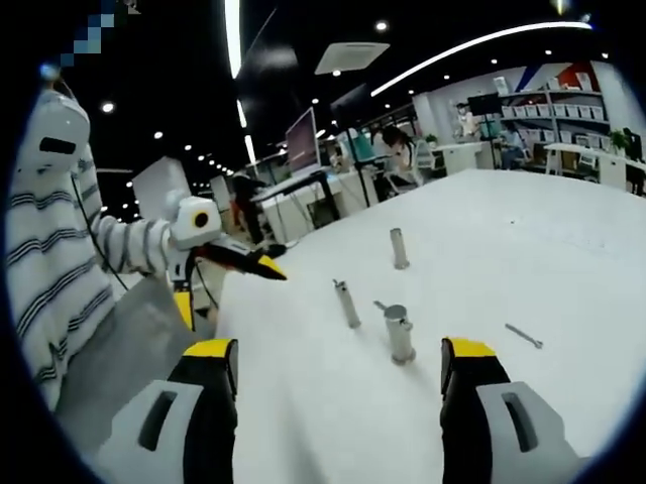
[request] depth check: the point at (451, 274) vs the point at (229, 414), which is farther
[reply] point at (451, 274)
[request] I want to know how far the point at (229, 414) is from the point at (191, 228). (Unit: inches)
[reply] 9.3
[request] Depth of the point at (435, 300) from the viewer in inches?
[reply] 9.5
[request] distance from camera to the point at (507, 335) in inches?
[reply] 5.8
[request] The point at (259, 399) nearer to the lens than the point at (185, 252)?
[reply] yes
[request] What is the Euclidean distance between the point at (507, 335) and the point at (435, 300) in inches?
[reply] 4.2
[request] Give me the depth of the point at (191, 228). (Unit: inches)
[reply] 9.4
